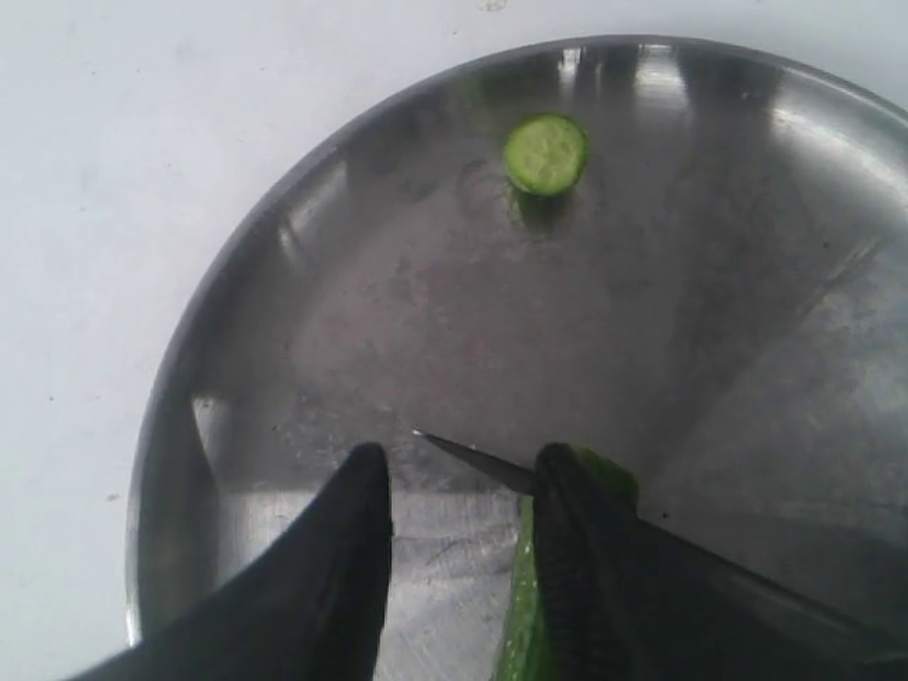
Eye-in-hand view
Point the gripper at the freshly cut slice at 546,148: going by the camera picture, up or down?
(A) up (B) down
A
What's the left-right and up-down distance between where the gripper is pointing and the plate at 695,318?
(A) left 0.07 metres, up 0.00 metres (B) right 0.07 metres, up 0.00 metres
B
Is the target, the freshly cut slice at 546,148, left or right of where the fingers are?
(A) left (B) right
B
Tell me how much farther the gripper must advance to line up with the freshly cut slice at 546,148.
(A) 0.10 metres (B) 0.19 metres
A
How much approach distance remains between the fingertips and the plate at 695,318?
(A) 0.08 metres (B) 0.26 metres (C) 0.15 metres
A
